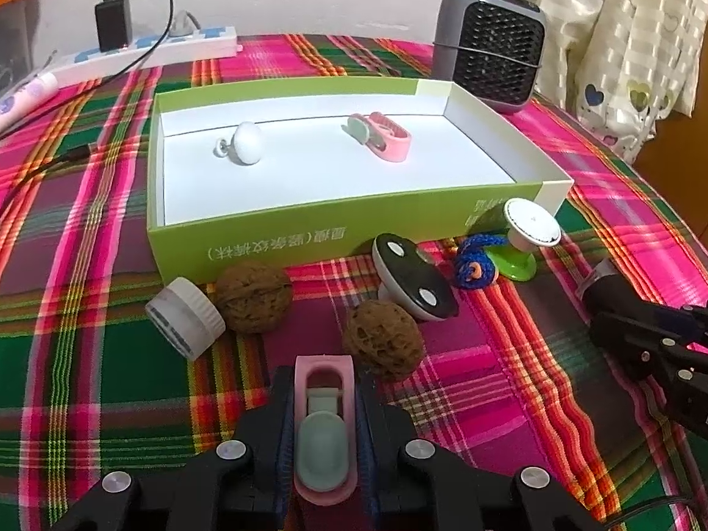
estimated width of the white jar (inches): 1
farther from lens, the white knob or the white jar: white knob
spatial distance the white knob at x=244, y=141 to the green box at x=260, y=231 (inches): 3
the grey lever depth value (inches): 4
the green-footed white dial at x=530, y=226 → the pink clip at x=382, y=137 length (inches): 4
